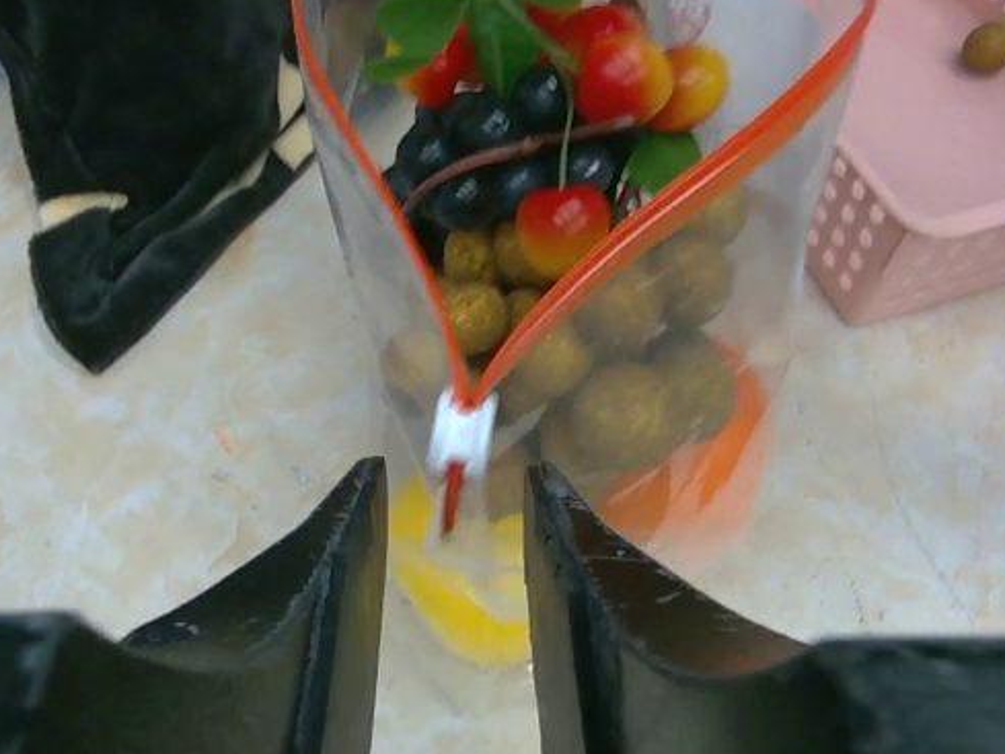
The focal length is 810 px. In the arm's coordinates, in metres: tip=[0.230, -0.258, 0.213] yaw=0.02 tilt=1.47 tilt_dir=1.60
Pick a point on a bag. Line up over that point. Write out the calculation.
Bag: at (576, 274)
Spot straight below the gripper: (457, 482)
Error right in the picture: about 0.025 m
Error up in the picture: about 0.038 m
Picture right, in the arm's axes = (cos(yaw), sin(yaw)) = (cos(0.02), sin(0.02)) = (1.000, 0.020)
Picture up, in the arm's axes = (-sin(yaw), cos(yaw)) = (-0.020, 1.000)
Move = error right * picture right + error up * picture up = 0.025 * (1.000, 0.020) + 0.038 * (-0.020, 1.000) = (0.024, 0.038) m
New position = tip + move = (0.230, -0.258) + (0.024, 0.038) = (0.254, -0.220) m
Length of the move = sqrt(0.024^2 + 0.038^2) = 0.045 m
Lined up before moving (within 0.02 m)? 0.045 >= 0.02, so no
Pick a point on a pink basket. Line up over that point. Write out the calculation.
Pink basket: at (964, 177)
Spot straight below the gripper: (457, 482)
Error right in the picture: about 0.253 m
Error up in the picture: about 0.263 m
Picture right, in the arm's axes = (cos(yaw), sin(yaw)) = (cos(0.02), sin(0.02)) = (1.000, 0.020)
Picture up, in the arm's axes = (-sin(yaw), cos(yaw)) = (-0.020, 1.000)
Move = error right * picture right + error up * picture up = 0.253 * (1.000, 0.020) + 0.263 * (-0.020, 1.000) = (0.248, 0.268) m
New position = tip + move = (0.230, -0.258) + (0.248, 0.268) = (0.478, 0.010) m
Length of the move = sqrt(0.248^2 + 0.268^2) = 0.365 m
Lined up before moving (within 0.02 m)? 0.365 >= 0.02, so no
